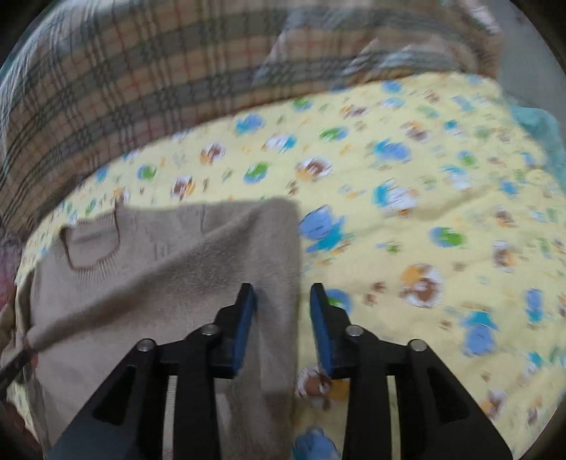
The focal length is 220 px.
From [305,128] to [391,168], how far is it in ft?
0.342

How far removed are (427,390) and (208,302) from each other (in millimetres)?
130

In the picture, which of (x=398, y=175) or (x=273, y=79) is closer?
(x=398, y=175)

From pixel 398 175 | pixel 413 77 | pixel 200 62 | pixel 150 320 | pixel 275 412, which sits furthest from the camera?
pixel 413 77

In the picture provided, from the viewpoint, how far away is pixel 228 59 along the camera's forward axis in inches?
8.14

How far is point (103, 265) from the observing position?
0.546 feet

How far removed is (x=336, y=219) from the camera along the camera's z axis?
0.158 m

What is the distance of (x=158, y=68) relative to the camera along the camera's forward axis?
18.9 centimetres

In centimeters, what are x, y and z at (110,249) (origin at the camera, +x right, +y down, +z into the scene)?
(-17.7, 1.7, 17.6)

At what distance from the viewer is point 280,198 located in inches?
7.12

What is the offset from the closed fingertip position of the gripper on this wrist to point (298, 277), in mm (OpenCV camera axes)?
(10, -9, 9)

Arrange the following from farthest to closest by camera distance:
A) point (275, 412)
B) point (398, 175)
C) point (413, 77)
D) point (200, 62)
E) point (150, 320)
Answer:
1. point (413, 77)
2. point (200, 62)
3. point (398, 175)
4. point (150, 320)
5. point (275, 412)

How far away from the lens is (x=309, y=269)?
0.146m

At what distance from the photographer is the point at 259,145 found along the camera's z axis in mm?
224

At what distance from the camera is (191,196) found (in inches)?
8.48

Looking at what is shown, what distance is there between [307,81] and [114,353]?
1.210ft

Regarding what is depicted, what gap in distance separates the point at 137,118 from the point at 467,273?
41.3cm

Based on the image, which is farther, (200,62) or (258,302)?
(200,62)

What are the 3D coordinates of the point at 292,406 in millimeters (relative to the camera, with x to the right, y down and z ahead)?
(7, 103, 100)

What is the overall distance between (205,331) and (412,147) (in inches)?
8.77

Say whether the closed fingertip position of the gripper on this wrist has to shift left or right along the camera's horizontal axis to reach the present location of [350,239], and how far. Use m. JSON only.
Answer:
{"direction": "right", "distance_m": 0.047}

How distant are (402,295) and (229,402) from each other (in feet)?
0.414

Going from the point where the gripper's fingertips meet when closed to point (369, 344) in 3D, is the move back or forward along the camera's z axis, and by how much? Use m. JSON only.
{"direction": "back", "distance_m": 0.060}

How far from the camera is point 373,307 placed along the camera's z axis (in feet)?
0.404

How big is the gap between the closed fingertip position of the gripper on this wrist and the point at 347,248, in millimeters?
55

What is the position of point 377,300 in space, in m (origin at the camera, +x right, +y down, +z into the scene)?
(0.061, 0.043, 0.124)

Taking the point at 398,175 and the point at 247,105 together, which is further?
the point at 247,105
